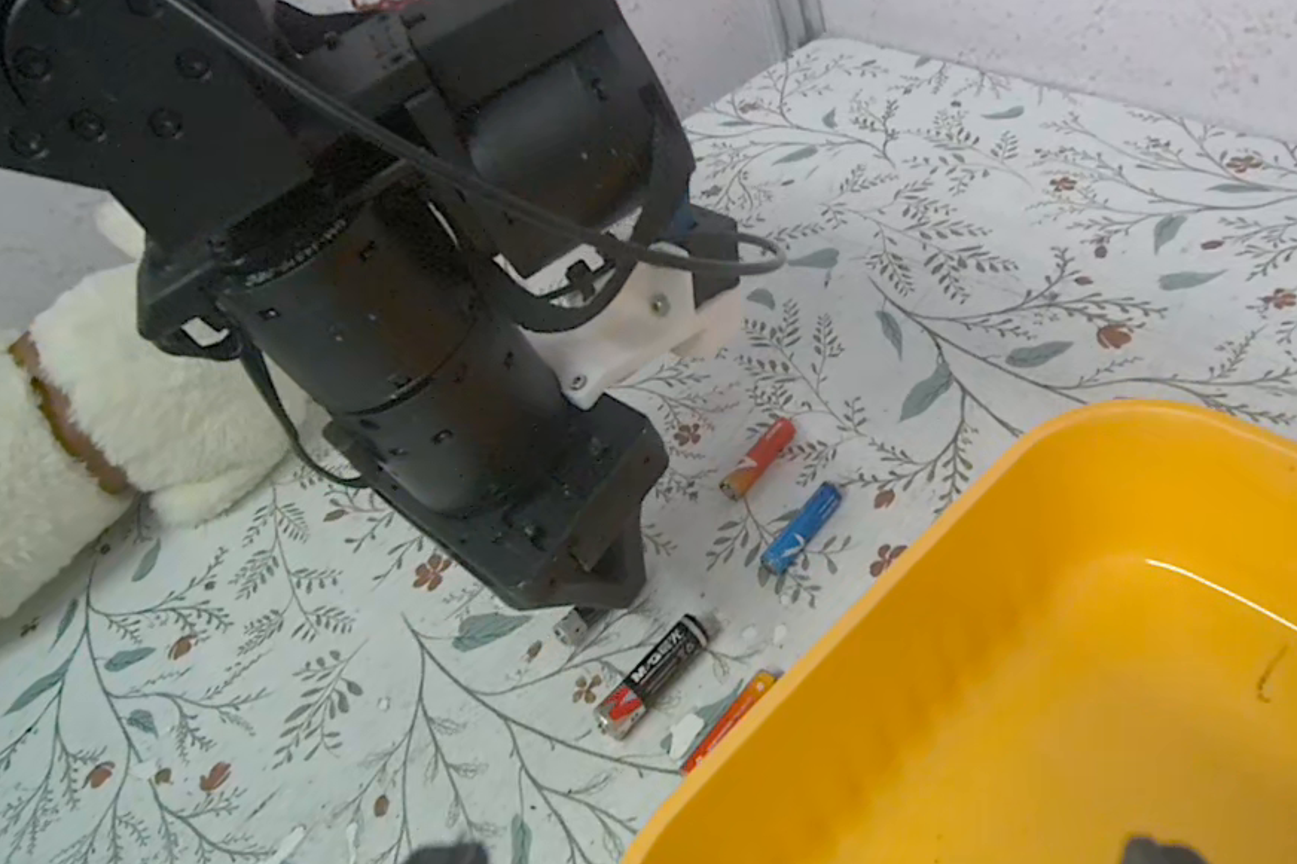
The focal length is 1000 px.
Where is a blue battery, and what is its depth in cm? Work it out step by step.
Position in the image: (827, 497)
Edge pixels: (769, 570), (836, 486)
Apparent size = √((836 - 769)² + (570 - 486)²) = 107 px
True size ≈ 4.3 cm
Depth = focal length · true size / apparent size = 1000 · 4.3 / 107 = 40.2 cm
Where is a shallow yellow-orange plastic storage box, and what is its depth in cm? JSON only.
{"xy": [1184, 640], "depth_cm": 33.6}
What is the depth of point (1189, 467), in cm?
33.6
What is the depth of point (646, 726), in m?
0.364
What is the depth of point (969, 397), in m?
0.454
